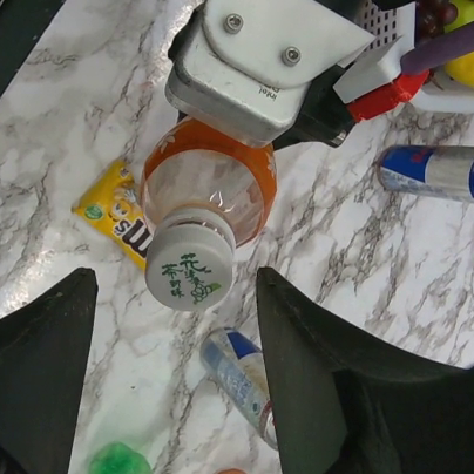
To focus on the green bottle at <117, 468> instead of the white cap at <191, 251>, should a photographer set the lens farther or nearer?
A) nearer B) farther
B) farther

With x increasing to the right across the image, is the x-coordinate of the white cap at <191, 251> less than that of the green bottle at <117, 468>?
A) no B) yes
A) no

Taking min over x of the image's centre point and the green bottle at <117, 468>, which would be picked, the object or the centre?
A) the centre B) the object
B) the object

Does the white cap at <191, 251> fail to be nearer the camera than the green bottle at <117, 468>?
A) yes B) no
B) no

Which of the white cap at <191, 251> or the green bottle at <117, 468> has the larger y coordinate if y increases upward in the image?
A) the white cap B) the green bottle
A) the white cap

